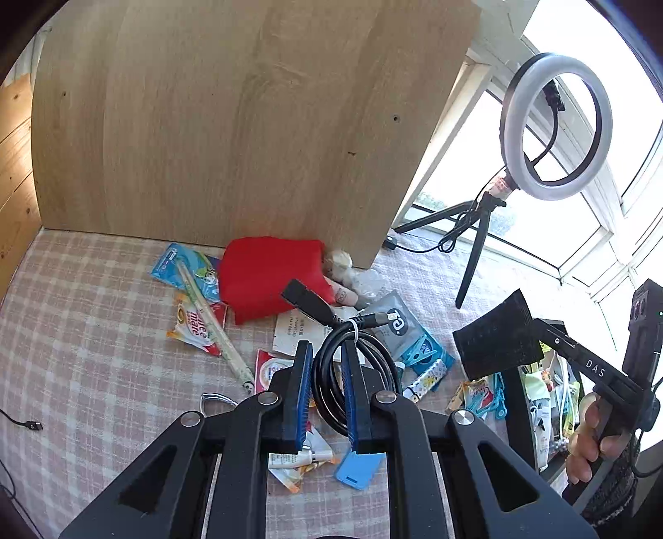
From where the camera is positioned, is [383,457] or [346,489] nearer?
[346,489]

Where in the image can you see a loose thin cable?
(27, 424)

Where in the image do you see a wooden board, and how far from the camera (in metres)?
[232,125], 0.208 metres

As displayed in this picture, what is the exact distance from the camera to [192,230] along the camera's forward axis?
0.282 m

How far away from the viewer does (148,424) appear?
0.165 metres

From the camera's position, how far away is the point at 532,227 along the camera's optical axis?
0.563 metres

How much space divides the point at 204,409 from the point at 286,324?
128 mm

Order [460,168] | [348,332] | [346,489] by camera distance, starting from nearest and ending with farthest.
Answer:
[348,332] < [346,489] < [460,168]

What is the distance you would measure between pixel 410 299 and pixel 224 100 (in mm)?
351

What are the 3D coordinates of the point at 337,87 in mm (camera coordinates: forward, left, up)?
(198, -9, 190)

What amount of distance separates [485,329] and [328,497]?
25.6 cm

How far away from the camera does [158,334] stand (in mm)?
219

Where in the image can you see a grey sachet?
(393,324)

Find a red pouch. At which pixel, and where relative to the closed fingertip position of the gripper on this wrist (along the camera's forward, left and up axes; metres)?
[269,278], offset (0.128, 0.060, 0.038)

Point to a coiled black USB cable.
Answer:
(331, 390)

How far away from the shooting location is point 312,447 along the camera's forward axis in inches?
7.98

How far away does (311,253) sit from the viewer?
0.291m

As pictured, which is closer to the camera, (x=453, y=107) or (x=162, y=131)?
(x=162, y=131)

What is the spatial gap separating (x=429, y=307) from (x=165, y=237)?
1.280 ft

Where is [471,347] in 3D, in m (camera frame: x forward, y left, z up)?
(0.284, -0.185, -0.086)

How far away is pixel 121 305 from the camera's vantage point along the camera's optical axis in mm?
217

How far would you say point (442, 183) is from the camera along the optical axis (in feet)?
1.474
